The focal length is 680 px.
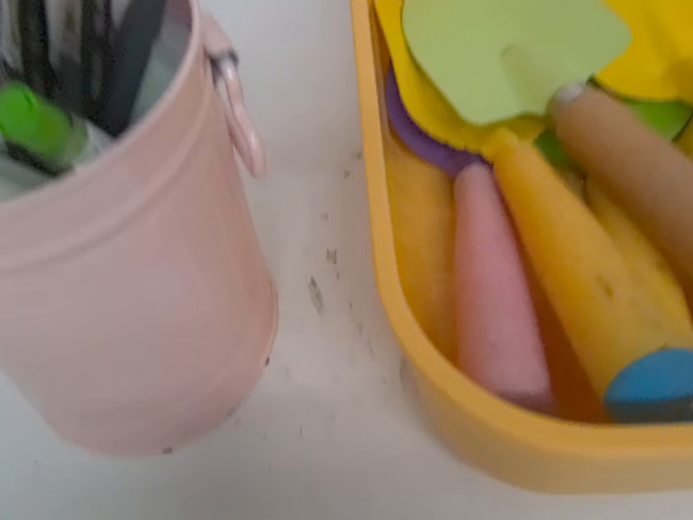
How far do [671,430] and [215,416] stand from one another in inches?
5.30

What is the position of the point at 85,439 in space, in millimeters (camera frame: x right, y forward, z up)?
(-84, 216, -54)

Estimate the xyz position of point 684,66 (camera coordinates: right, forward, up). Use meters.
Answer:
(0.126, 0.257, 0.068)

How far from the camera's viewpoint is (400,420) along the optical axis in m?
0.22

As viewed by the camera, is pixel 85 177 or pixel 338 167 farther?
pixel 338 167

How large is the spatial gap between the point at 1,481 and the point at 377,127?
16.2 centimetres

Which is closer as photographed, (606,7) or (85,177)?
(85,177)

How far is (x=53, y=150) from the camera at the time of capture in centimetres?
12.4

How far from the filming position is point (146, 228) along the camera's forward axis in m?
0.15

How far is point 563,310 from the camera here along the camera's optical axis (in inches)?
7.44

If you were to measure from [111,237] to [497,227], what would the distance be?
0.13 meters

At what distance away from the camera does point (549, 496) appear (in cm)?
20.2

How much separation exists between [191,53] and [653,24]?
7.91 inches

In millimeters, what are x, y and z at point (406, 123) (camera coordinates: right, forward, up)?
(24, 275, 52)

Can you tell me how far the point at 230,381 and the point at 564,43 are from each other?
17.7 centimetres

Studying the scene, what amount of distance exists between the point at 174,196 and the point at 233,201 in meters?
0.03

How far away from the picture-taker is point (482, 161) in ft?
0.84

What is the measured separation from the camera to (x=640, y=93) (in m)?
0.26

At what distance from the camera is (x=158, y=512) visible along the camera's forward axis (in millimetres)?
209

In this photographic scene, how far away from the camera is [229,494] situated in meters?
0.21
